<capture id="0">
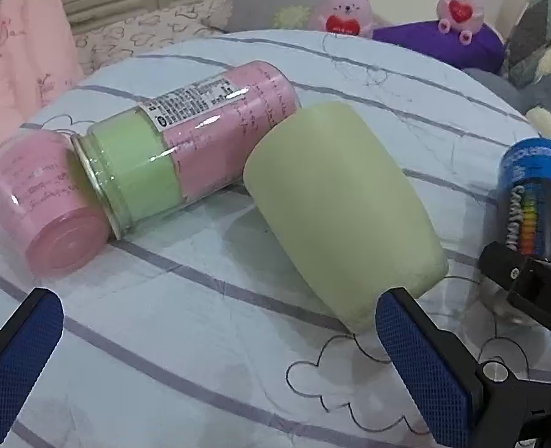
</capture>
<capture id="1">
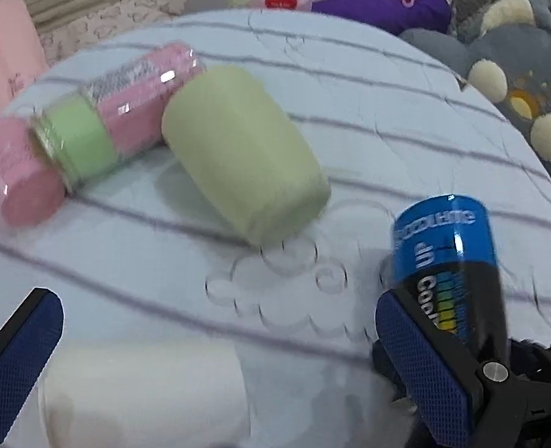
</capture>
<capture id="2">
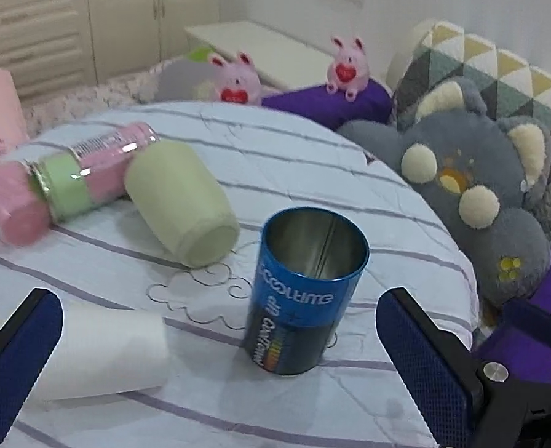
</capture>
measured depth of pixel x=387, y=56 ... 1.262 m
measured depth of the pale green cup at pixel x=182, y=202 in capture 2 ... 0.304 m
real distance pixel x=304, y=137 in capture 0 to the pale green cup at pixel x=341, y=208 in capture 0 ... 0.039 m
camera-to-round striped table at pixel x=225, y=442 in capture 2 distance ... 0.221 m
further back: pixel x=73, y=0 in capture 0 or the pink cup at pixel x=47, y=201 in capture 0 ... pixel x=73, y=0 in capture 0
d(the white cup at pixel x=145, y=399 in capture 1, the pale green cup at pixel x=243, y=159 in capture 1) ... 0.135 m
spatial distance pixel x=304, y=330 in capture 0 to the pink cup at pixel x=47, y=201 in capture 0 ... 0.150 m
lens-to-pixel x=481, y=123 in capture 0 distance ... 0.305 m
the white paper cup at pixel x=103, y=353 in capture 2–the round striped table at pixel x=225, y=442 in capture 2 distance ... 0.100 m
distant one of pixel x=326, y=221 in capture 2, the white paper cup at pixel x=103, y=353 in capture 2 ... pixel x=326, y=221 in capture 2
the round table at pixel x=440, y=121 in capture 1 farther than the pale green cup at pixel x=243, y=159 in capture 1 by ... 0.106 m
